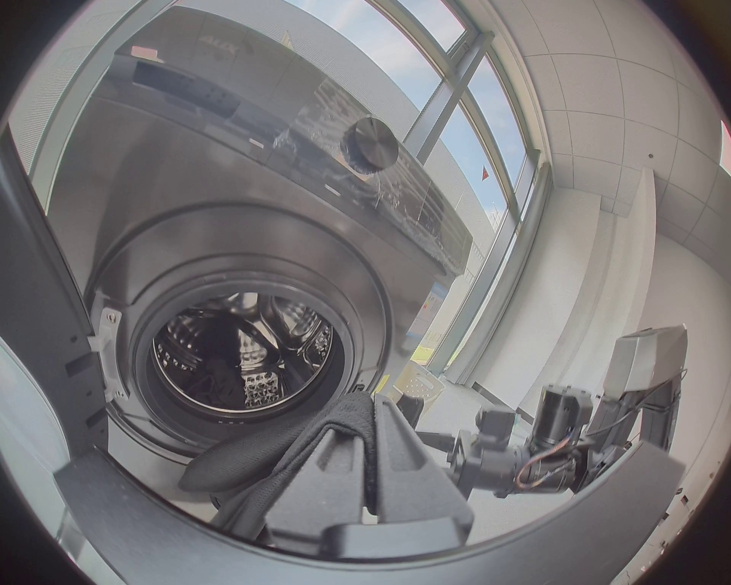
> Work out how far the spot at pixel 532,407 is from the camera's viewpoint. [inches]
The depth is 66.4 inches.
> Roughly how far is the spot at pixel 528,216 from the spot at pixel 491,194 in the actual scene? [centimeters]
That's roughly 75.3 centimeters.
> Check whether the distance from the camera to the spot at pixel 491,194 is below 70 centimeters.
No
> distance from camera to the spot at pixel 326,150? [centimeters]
I'd say 15.7 centimeters.
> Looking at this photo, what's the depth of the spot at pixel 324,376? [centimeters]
Its depth is about 35.4 centimeters.
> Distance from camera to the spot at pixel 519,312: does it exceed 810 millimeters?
Yes
